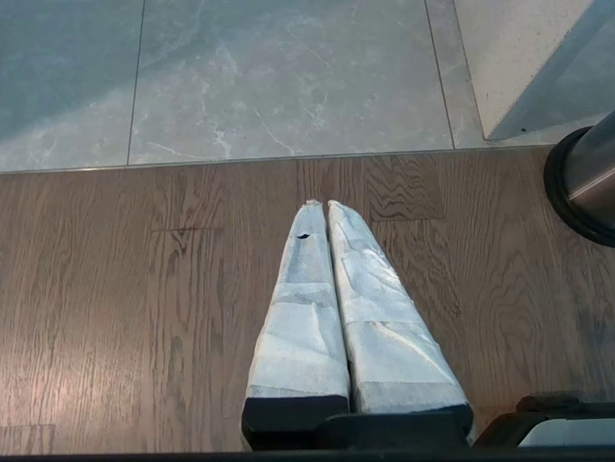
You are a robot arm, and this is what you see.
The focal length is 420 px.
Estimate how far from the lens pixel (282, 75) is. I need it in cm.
85.8 centimetres
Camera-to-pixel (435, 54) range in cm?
88.3 centimetres
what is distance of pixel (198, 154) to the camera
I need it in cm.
78.9 centimetres
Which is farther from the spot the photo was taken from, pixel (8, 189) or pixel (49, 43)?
pixel (49, 43)
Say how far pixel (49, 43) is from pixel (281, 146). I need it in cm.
56.9 centimetres
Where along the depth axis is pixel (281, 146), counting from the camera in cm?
79.9 centimetres
